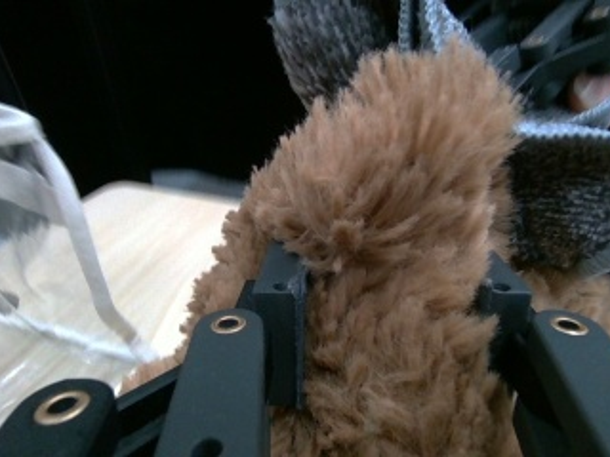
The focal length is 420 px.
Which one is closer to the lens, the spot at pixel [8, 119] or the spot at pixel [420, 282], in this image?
Of the spot at pixel [8, 119] and the spot at pixel [420, 282], the shallower in depth is the spot at pixel [420, 282].
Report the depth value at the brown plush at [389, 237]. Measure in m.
Measured from the camera, the brown plush at [389, 237] is 0.084m away.
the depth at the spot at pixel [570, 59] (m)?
The range from the camera to the spot at pixel [570, 59] is 0.129m.
